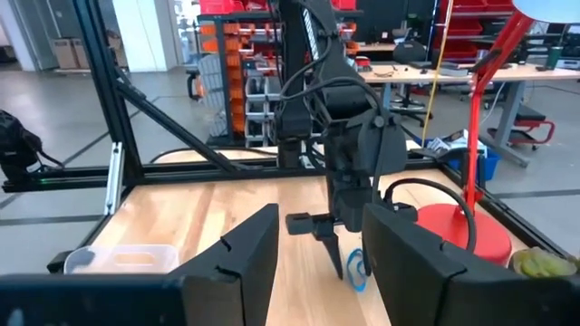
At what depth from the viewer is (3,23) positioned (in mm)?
4506

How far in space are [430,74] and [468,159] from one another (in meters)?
2.104

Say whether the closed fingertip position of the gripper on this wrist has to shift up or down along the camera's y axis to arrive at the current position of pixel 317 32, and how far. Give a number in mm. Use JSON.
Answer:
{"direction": "up", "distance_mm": 208}

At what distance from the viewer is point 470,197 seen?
1.474 feet

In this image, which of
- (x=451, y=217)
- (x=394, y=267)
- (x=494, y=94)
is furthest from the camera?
(x=494, y=94)

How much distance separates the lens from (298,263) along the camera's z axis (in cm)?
44.6

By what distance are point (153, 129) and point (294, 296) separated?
3156 millimetres

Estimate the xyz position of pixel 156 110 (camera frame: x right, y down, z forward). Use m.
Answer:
(-0.279, -0.110, 0.601)

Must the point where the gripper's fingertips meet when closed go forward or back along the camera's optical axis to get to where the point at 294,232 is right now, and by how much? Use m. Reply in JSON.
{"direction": "forward", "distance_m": 0.281}

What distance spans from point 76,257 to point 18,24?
20.310ft

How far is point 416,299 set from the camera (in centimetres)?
6.9

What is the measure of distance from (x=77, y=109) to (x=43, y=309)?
4.864 meters

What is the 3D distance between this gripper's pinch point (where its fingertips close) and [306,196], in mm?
505

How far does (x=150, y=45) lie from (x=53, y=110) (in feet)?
5.830

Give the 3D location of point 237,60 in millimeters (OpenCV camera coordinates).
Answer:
(-437, -850, 2382)

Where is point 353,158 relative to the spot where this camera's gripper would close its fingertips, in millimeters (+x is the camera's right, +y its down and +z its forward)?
(63, -25, 235)

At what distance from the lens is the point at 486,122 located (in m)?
3.258

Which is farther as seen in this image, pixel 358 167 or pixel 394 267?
pixel 358 167

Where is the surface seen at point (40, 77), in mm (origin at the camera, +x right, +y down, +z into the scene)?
(-4753, -1645, 5477)

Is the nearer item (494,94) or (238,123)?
(238,123)

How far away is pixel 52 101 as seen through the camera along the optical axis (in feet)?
13.760

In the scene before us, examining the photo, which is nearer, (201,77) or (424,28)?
(201,77)

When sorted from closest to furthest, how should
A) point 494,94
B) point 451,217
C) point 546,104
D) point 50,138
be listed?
1. point 451,217
2. point 50,138
3. point 494,94
4. point 546,104

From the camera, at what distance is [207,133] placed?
2.969 metres

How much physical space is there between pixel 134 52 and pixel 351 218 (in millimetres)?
5568

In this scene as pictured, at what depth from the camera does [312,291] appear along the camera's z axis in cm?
40.0

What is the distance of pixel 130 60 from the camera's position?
4.890m
